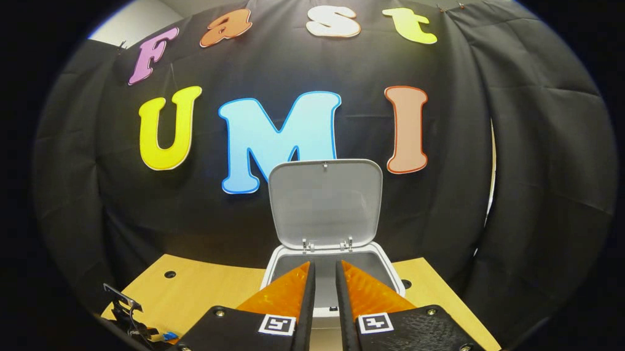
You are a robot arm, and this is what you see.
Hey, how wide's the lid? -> 18.9 cm
